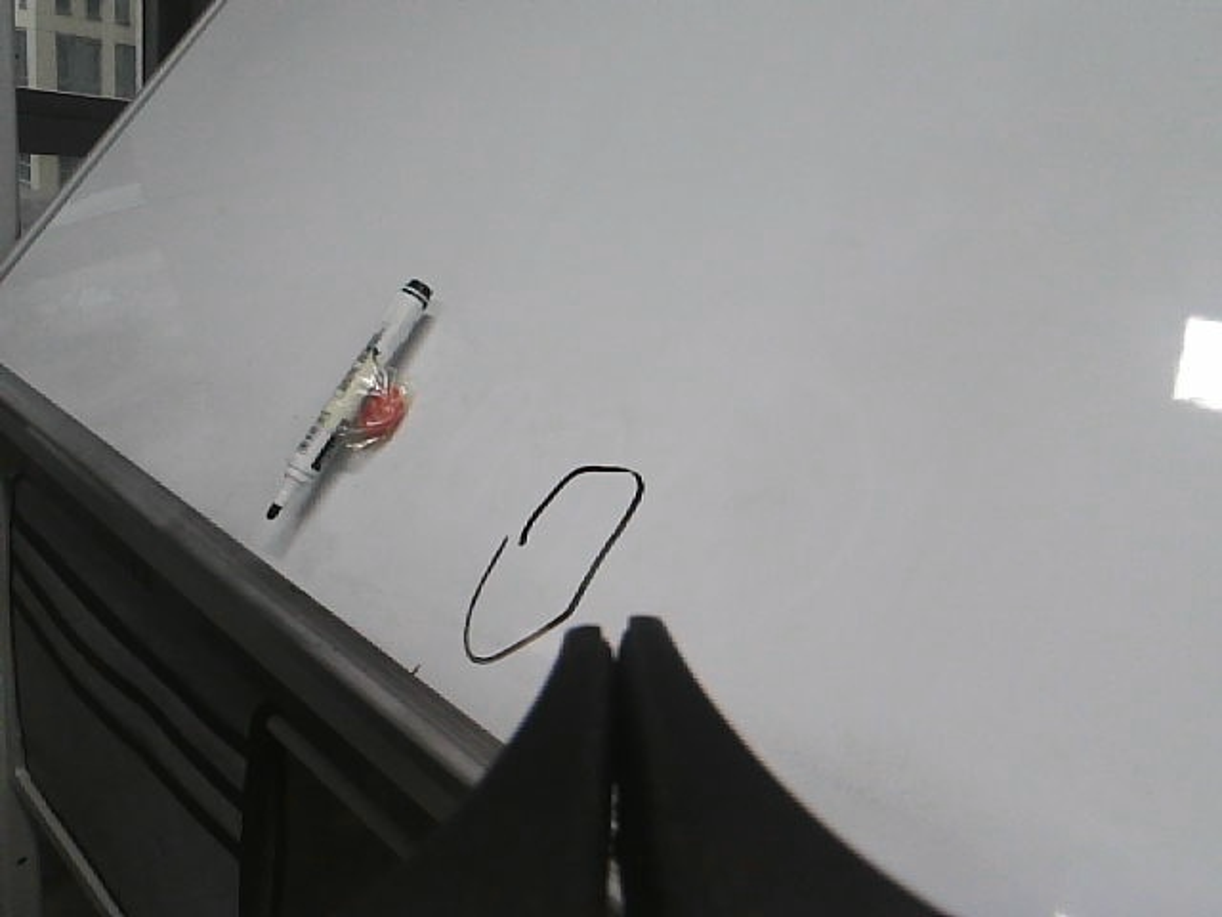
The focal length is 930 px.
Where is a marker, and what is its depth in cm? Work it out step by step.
Position in the image: (413, 297)
Edge pixels: (269, 519), (424, 283)
Span in pixels = sqrt((424 - 269)**2 + (519 - 283)**2) = 282 px
Real span ~ 13.8 cm
Depth = focal length * real span / span in pixels = 930 * 13.8 / 282 = 45.5 cm
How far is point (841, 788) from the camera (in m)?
0.30
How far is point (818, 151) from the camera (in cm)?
41.9
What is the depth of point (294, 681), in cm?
44.7
